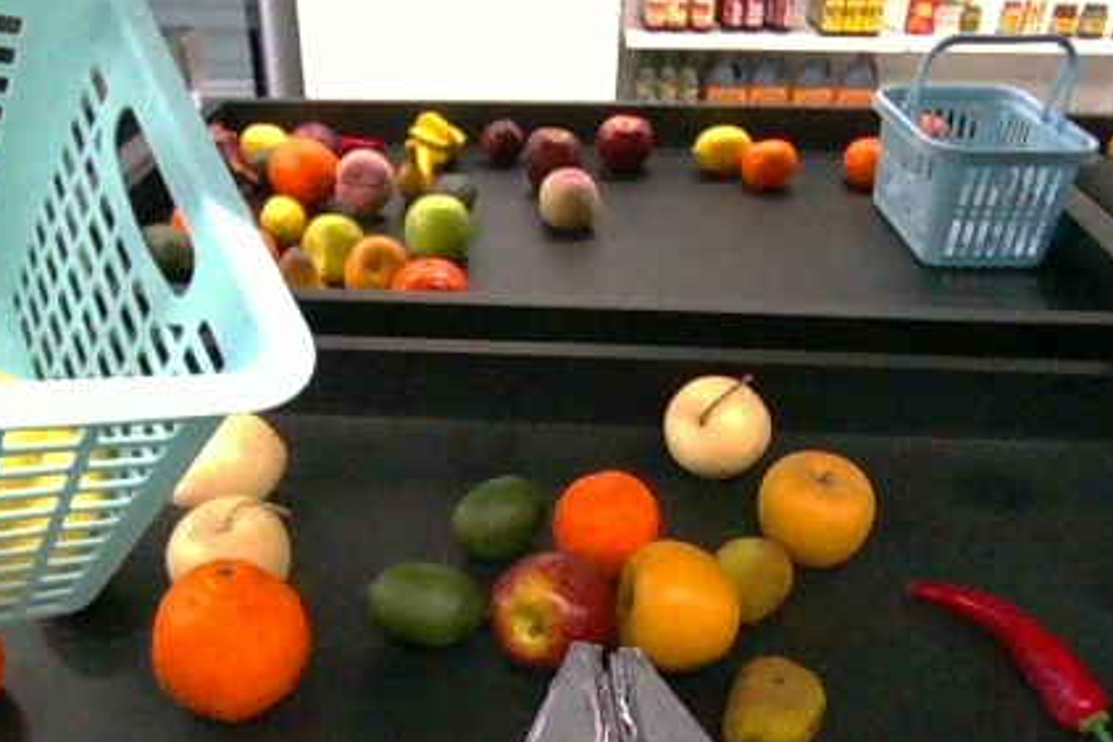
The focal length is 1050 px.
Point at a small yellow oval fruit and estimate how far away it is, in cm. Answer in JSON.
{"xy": [753, 574], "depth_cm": 73.9}
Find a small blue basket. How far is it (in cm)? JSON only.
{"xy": [977, 151], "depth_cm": 132.2}
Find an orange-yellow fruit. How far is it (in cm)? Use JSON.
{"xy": [674, 603], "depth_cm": 68.0}
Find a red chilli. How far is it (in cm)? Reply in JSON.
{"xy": [1045, 661], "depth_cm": 68.7}
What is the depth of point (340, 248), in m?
1.282
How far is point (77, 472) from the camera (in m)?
0.381
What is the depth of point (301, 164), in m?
1.527
